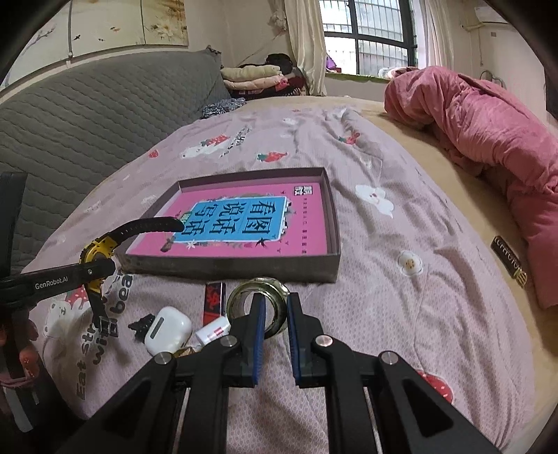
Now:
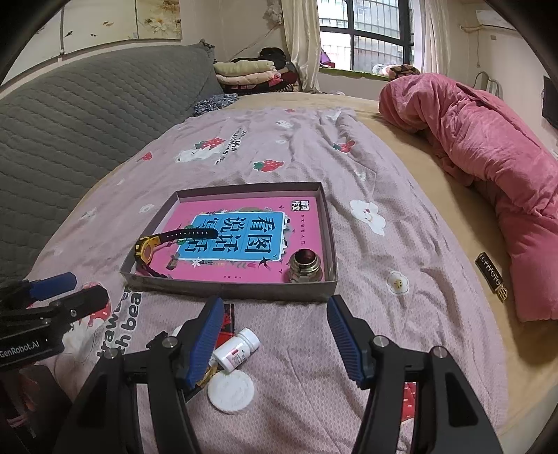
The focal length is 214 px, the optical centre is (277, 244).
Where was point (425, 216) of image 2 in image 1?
[435, 200]
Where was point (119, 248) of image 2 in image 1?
hidden
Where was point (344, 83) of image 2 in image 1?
[351, 88]
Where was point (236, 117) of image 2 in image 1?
[242, 117]
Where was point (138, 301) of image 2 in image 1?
[129, 284]
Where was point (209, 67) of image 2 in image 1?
[216, 73]
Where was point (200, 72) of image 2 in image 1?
[207, 77]
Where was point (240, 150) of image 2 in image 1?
[244, 145]
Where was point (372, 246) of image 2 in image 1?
[379, 224]
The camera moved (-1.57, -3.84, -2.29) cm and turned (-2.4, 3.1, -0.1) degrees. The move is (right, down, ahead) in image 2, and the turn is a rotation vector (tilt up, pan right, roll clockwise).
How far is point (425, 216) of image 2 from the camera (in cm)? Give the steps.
Same point in image 1: (435, 200)
Lens distortion: too large to triangulate
Estimated depth ≈ 33.9 cm
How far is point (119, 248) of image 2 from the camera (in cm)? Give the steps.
Same point in image 1: hidden, so can't triangulate
Estimated depth ≈ 33.0 cm
